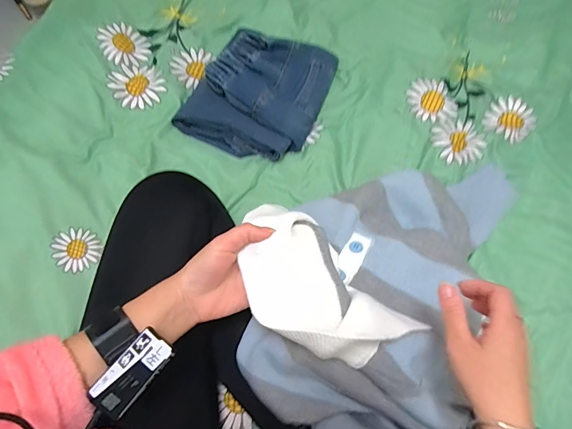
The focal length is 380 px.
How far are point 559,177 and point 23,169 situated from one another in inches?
33.71

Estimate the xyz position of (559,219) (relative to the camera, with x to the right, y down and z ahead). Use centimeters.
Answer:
(44.2, 0.9, 63.0)

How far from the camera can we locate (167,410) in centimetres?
40.8

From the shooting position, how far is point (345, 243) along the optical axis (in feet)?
1.641

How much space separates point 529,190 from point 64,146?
29.83 inches

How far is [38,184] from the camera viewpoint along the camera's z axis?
0.563 m

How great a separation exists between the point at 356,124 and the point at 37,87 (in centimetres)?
54.9

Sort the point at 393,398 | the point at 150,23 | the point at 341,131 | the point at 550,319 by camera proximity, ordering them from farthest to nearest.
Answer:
1. the point at 150,23
2. the point at 341,131
3. the point at 550,319
4. the point at 393,398

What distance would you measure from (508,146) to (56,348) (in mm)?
720

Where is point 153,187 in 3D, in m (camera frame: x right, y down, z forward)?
(-0.169, -0.035, 0.485)

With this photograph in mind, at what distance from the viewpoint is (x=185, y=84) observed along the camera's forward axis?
69.7 cm

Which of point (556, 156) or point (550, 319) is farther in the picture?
point (556, 156)

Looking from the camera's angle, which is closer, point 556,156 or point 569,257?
point 569,257

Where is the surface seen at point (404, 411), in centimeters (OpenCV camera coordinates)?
(12.6, 20.9, 41.0)

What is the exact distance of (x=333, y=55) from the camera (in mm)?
730

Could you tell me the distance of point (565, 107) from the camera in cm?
72.1

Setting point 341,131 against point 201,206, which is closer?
point 201,206

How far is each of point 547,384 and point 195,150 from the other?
618 mm

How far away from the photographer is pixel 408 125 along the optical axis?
27.15 inches

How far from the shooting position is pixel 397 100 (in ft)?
2.321

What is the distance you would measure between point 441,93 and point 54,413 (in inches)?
28.91

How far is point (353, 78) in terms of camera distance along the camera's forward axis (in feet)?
2.393

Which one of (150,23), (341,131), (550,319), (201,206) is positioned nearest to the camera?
(201,206)
